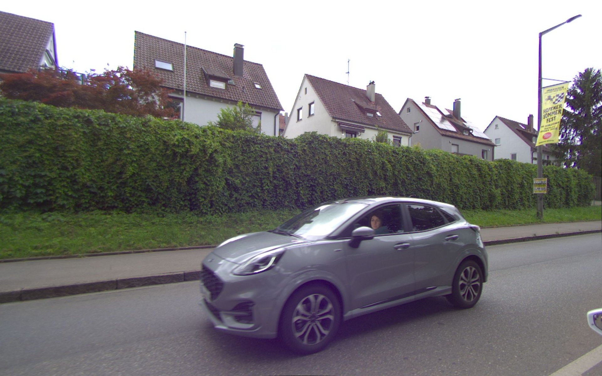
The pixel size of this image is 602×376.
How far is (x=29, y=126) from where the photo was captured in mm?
8357

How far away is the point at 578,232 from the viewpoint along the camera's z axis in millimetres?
13956

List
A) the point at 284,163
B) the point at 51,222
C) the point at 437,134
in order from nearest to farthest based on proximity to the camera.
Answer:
the point at 51,222
the point at 284,163
the point at 437,134

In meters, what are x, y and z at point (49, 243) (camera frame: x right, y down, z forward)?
(-5.85, 1.19, 7.11)

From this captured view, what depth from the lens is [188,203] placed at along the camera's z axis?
1015 centimetres

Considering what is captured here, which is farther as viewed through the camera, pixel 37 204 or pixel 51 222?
pixel 37 204

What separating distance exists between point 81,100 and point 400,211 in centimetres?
1214

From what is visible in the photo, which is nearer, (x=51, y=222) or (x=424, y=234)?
(x=424, y=234)

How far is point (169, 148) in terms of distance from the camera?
32.2 ft

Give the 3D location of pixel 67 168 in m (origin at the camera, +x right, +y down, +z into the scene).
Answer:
(-6.66, -0.59, 8.71)

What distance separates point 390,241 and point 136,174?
8409 millimetres

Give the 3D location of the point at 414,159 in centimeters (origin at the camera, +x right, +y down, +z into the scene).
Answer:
(559, -147, 1554)

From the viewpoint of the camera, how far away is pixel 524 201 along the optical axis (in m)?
20.6

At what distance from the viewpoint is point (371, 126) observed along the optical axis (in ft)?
96.4

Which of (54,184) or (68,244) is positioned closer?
(68,244)

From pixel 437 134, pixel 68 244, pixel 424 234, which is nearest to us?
pixel 424 234

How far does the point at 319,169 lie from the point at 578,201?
26531mm

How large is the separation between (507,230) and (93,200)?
50.5 feet

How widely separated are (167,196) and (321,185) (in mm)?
5928

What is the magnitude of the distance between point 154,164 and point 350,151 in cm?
788

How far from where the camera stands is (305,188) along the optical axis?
12.5 m

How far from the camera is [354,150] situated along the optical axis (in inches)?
543

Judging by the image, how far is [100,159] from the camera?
9.18 metres
